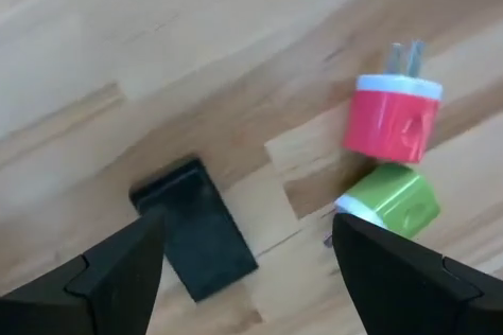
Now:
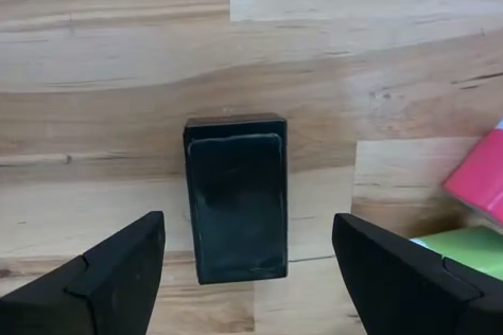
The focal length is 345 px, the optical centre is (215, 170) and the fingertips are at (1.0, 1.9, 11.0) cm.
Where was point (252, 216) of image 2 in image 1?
[209, 235]
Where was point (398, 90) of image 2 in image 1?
[275, 94]
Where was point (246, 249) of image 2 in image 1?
[217, 260]
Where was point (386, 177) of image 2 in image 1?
[299, 159]
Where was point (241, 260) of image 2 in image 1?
[219, 270]
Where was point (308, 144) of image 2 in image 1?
[229, 162]
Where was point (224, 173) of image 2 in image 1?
[173, 214]
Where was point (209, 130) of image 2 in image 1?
[147, 189]
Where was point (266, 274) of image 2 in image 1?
[243, 270]
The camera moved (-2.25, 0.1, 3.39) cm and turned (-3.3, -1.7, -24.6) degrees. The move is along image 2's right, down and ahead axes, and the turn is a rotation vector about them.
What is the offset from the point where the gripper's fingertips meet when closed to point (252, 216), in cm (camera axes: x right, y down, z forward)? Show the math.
Match in image 1: (209, 235)
Lens distortion: small
Without the rotation = (209, 235) rotated by (3.3, 1.7, 24.6) degrees = (197, 209)
Parallax in x = 197 − 252 = -55 px
Pixels from centre = 197 − 215 = -18 px
Depth = (focal length × move right − pixels from centre × move ahead) / parallax = (345 × (-2.25) − (-18) × 3.39) / (-55) = (-776.25 − (-61.02)) / (-55) = -715.23 / (-55) = 13.0 cm
Right of the camera = (x − centre x) × depth / focal length = (252 − 215) × 13.0 / 345 = 1.4 cm
Down from the camera = (y − centre y) × depth / focal length = (216 − 170) × 13.0 / 345 = 1.7 cm
Offset = (right, down, depth) − fingertips = (1.4, 1.7, 13.0) − (1.0, 1.9, 11.0) = (0.4, -0.2, 2.0) cm
Between the fingers? no
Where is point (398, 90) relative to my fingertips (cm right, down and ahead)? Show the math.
Match in image 1: (275, 94)
Lens distortion: small
Without the rotation = (275, 94) rotated by (3.3, 1.7, 24.6) degrees = (317, 108)
Parallax in x = 317 − 398 = -81 px
Pixels from centre = 317 − 215 = 102 px
Depth = (focal length × move right − pixels from centre × move ahead) / parallax = (345 × (-2.25) − 102 × 3.39) / (-81) = (-776.25 − 345.78) / (-81) = -1122.03 / (-81) = 13.9 cm
Right of the camera = (x − centre x) × depth / focal length = (398 − 215) × 13.9 / 345 = 7.4 cm
Down from the camera = (y − centre y) × depth / focal length = (90 − 170) × 13.9 / 345 = -3.2 cm
Offset = (right, down, depth) − fingertips = (7.4, -3.2, 13.9) − (1.0, 1.9, 11.0) = (6.4, -5.1, 2.9) cm
Between the fingers? no
